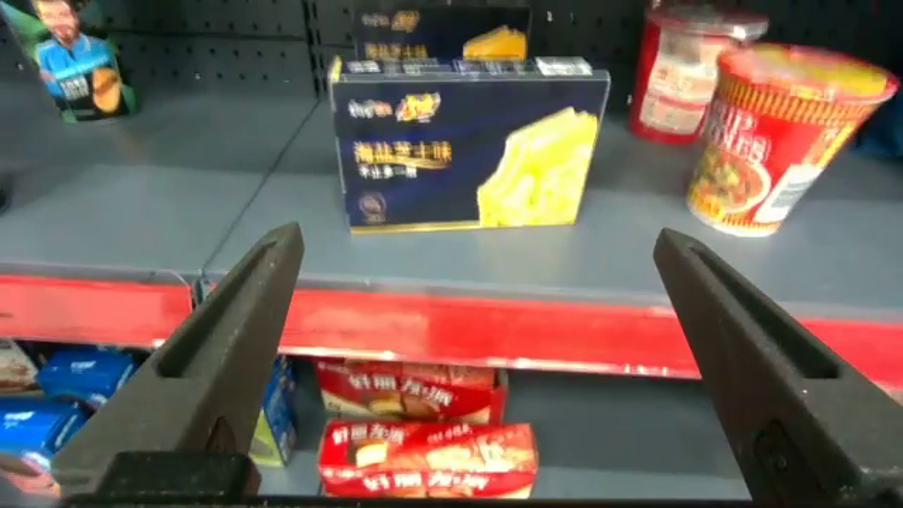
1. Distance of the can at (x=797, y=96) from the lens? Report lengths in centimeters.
It's about 27.1cm away.
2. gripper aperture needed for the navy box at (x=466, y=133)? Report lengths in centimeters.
Something like 10.8cm.
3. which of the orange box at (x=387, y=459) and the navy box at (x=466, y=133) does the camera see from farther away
The orange box, by depth.
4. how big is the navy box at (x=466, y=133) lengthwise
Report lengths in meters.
Maybe 0.160m.
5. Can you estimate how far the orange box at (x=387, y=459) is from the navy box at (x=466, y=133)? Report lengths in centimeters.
They're about 37.5cm apart.
